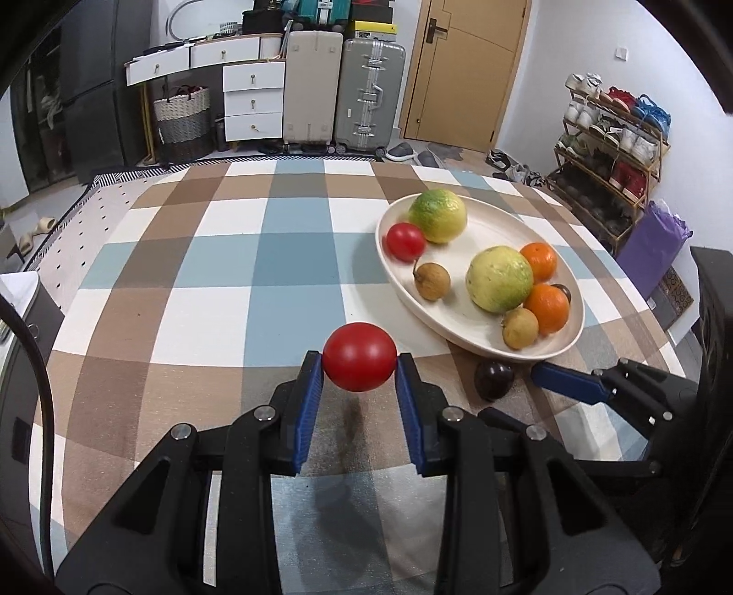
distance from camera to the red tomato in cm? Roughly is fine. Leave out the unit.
11

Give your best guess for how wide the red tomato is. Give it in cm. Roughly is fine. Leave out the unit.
3

